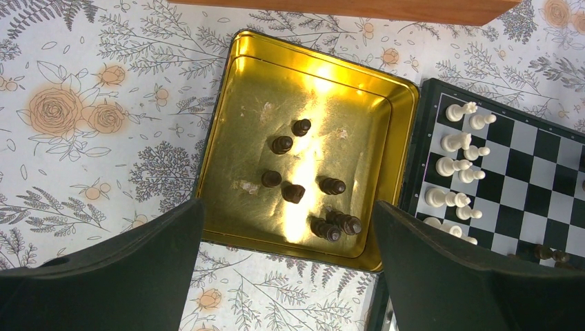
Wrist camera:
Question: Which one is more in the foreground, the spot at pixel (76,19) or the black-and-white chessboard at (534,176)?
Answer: spot at pixel (76,19)

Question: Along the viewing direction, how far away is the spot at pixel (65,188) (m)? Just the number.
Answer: 0.251

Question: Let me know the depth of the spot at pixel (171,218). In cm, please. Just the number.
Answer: 11.0

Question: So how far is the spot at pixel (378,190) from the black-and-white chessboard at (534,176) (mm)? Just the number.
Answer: 188

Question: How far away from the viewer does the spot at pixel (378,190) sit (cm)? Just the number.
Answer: 29.2

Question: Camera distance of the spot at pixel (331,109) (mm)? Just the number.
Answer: 295

